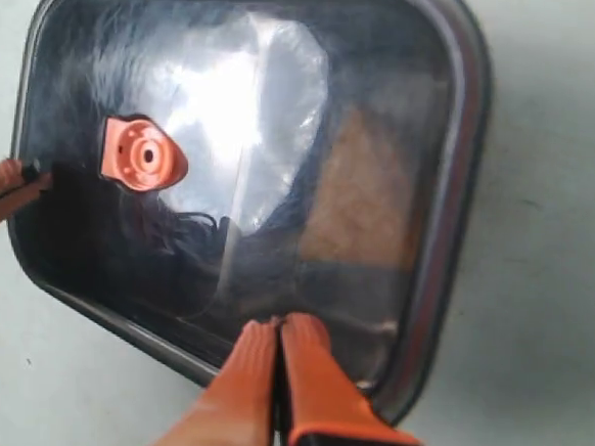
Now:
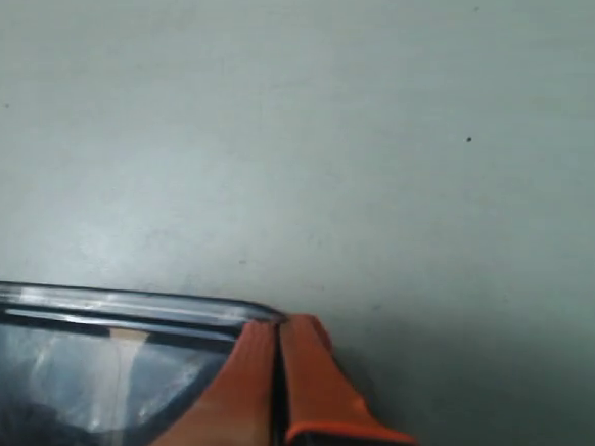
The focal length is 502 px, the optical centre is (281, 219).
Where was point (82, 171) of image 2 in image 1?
out of view
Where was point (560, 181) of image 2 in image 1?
out of view
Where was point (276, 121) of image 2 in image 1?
out of view
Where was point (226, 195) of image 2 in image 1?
out of view
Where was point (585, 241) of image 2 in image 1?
out of view
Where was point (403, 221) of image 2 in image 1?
out of view
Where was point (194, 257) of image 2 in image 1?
out of view
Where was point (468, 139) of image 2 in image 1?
out of view
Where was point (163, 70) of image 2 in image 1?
out of view
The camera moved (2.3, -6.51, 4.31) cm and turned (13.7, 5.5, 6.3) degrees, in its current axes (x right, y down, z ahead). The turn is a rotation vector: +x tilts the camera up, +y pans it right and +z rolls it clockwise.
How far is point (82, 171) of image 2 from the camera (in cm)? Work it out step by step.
Same point in image 1: out of view, so can't triangulate
Depth ≈ 24.9 cm
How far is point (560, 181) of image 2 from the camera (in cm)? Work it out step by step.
Same point in image 1: out of view, so can't triangulate
Depth ≈ 16.1 cm
